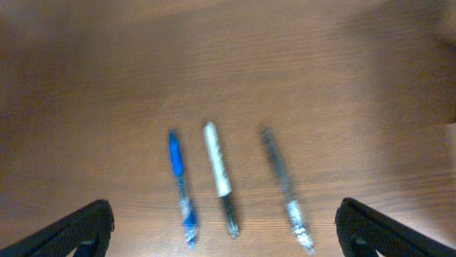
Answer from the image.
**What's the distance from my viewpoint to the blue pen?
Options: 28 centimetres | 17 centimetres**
28 centimetres

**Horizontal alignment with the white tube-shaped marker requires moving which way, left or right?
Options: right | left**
left

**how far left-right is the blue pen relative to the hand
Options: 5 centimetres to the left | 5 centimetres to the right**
5 centimetres to the left

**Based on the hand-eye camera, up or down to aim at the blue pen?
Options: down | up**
down

